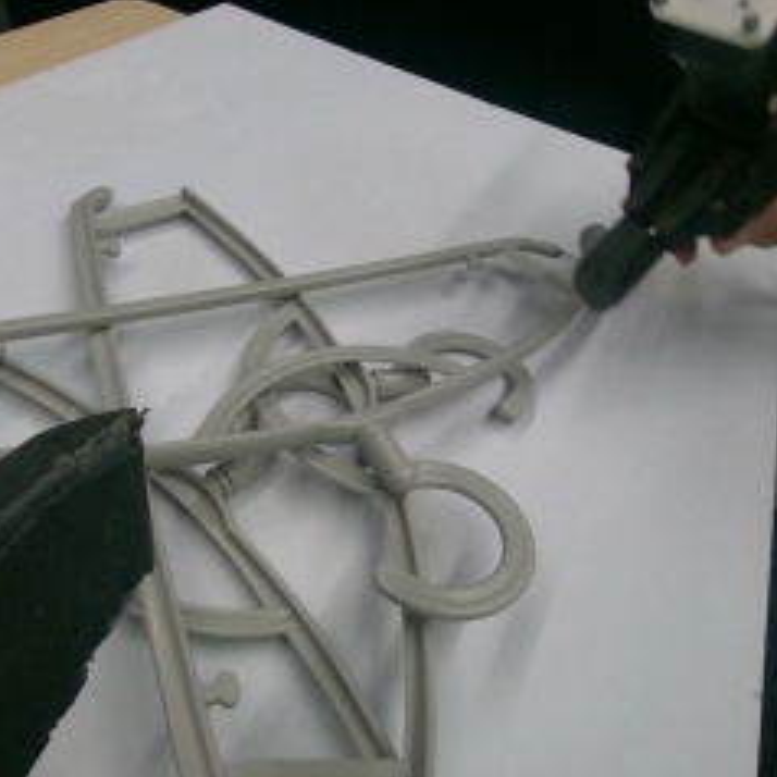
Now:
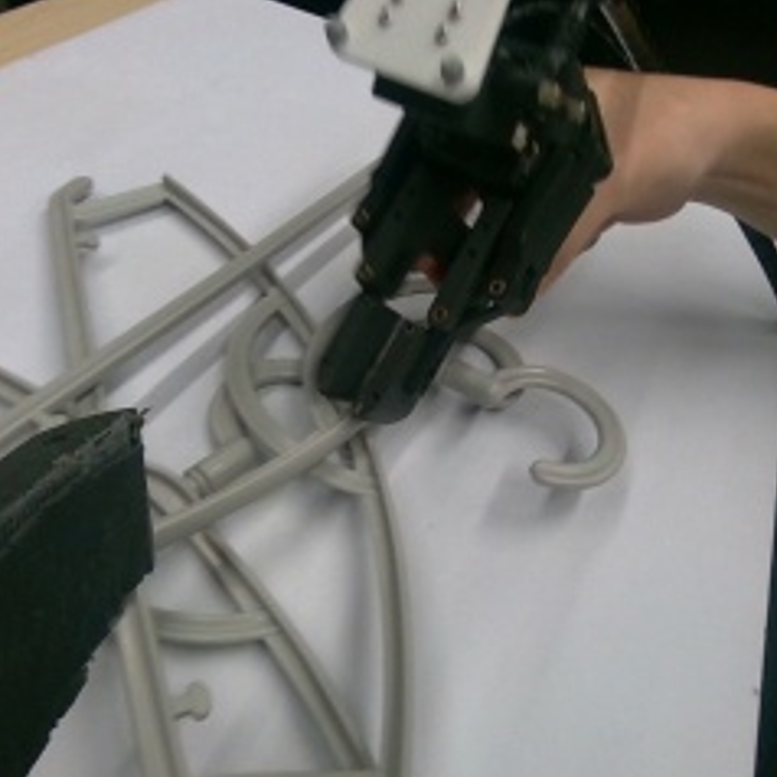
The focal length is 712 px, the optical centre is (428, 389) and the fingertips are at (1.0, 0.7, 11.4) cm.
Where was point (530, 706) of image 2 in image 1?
[542, 704]
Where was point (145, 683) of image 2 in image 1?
[176, 673]
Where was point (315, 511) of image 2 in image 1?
[336, 512]
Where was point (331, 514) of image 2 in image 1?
[352, 516]
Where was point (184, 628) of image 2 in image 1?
[210, 622]
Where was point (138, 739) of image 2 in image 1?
[170, 725]
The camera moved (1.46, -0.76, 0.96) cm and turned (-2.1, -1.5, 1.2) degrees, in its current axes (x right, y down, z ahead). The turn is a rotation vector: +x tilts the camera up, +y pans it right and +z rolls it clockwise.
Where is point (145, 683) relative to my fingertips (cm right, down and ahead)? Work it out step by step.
Match in image 1: (176, 673)
Lens distortion: small
Corrected for the turn = (176, 673) rotated by (2.1, 1.5, -1.2) degrees = (206, 646)
Shift in x = 206 - 145 = 61 px
Pixels from centre = 206 - 428 = -222 px
Depth = (focal length × move right - pixels from centre × move ahead) / shift = (712 × 1.46 - (-222) × 0.96) / 61 = (1039.52 - (-213.12)) / 61 = 1252.64 / 61 = 20.5 cm
Right of the camera = (x - centre x) × depth / focal length = (145 - 428) × 20.5 / 712 = -8.1 cm
Down from the camera = (y - centre y) × depth / focal length = (683 - 389) × 20.5 / 712 = 8.5 cm
Offset = (right, down, depth) - fingertips = (-8.1, 8.5, 20.5) - (1.0, 0.7, 11.4) = (-9.1, 7.8, 9.1) cm
Between the fingers? no
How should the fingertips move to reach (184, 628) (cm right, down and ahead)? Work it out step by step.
Match in image 1: (210, 622)
Lens distortion: small
Corrected for the turn = (210, 622) rotated by (2.1, 1.5, -1.2) degrees = (237, 596)
Shift in x = 237 - 184 = 53 px
Pixels from centre = 237 - 428 = -191 px
Depth = (focal length × move right - pixels from centre × move ahead) / shift = (712 × 1.46 - (-191) × 0.96) / 53 = (1039.52 - (-183.36)) / 53 = 1222.88 / 53 = 23.1 cm
Right of the camera = (x - centre x) × depth / focal length = (184 - 428) × 23.1 / 712 = -7.9 cm
Down from the camera = (y - centre y) × depth / focal length = (628 - 389) × 23.1 / 712 = 7.8 cm
Offset = (right, down, depth) - fingertips = (-7.9, 7.8, 23.1) - (1.0, 0.7, 11.4) = (-8.9, 7.1, 11.7) cm
Between the fingers? no
